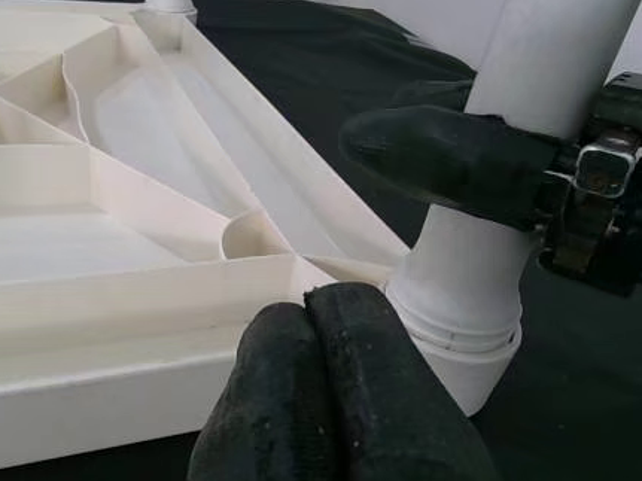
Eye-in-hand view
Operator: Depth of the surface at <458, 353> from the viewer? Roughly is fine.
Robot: 21 cm
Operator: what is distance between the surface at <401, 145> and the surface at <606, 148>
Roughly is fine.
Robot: 5 cm
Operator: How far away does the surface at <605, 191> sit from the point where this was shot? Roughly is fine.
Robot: 16 cm
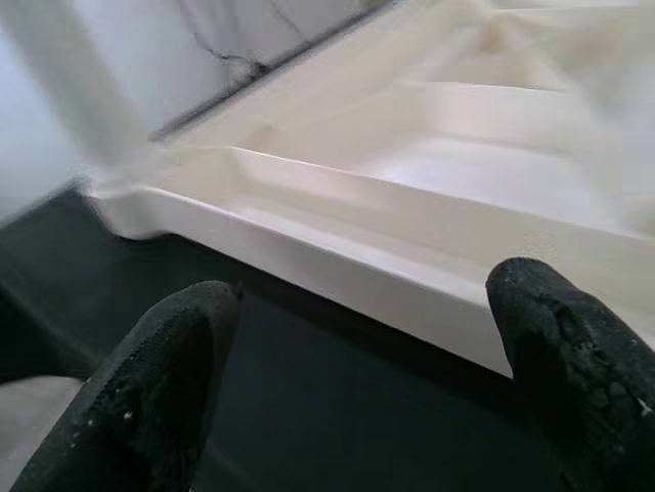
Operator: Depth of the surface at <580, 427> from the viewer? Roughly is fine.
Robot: 6 cm
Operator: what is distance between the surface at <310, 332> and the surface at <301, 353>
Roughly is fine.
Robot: 1 cm
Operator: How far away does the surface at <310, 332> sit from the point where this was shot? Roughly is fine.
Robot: 18 cm
